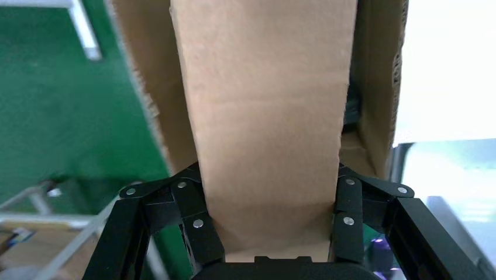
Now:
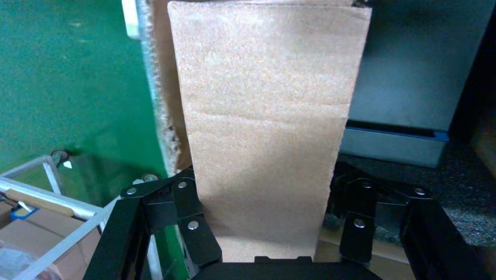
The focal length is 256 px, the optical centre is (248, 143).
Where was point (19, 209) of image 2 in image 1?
[16, 237]
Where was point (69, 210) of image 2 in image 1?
[65, 224]
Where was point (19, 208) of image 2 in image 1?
[16, 236]
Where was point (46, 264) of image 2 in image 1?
[53, 271]
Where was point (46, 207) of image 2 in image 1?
[43, 227]
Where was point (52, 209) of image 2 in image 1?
[49, 228]
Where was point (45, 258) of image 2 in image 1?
[52, 266]
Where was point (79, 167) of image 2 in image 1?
[67, 193]
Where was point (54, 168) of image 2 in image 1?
[42, 197]
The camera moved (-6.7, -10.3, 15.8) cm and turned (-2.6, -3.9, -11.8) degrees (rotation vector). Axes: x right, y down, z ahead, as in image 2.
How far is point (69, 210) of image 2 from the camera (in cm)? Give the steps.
In image 1: (65, 224)
Lens distortion: small
Without the rotation = (65, 224) rotated by (2.6, 3.9, 11.8) degrees = (81, 173)
Shift in y = 173 - 210 = -37 px
Pixels from centre = 173 - 143 = 30 px
Depth = (focal length · move down - pixels from centre · move ahead) / shift = (256 · (-10.3) - 30 · 15.8) / (-37) = (-2636.8 - 474) / (-37) = -3110.8 / (-37) = 84.1 cm
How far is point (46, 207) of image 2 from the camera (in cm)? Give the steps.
In image 1: (43, 227)
Lens distortion: small
Without the rotation = (43, 227) rotated by (2.6, 3.9, 11.8) degrees = (61, 171)
Shift in y = 171 - 207 = -36 px
Pixels from centre = 171 - 143 = 28 px
Depth = (focal length · move down - pixels from centre · move ahead) / shift = (256 · (-10.3) - 28 · 15.8) / (-36) = (-2636.8 - 442.4) / (-36) = -3079.2 / (-36) = 85.5 cm
